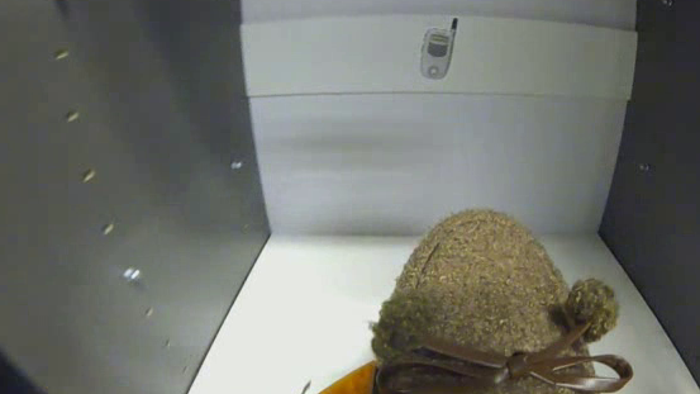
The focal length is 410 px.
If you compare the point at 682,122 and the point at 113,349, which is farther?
the point at 682,122

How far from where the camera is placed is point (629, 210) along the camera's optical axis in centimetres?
30.4

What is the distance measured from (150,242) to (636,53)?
0.40 m

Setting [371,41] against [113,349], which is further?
[371,41]

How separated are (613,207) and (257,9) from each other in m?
0.38

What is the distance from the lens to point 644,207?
278 mm

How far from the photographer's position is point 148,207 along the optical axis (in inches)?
8.59

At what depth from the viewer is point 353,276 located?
34.1 cm

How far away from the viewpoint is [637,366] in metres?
0.21

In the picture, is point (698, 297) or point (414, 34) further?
point (414, 34)

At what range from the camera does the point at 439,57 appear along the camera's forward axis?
0.31m

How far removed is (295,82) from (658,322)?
371mm

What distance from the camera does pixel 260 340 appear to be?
0.28m

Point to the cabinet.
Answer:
[89, 134]

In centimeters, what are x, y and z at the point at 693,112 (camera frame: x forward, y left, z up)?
(20.5, -23.0, 6.6)

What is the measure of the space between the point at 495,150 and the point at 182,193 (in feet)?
0.84

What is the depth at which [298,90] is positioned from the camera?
0.34 m

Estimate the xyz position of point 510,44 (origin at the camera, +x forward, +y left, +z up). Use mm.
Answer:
(297, -127, 142)

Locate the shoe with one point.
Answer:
[487, 326]
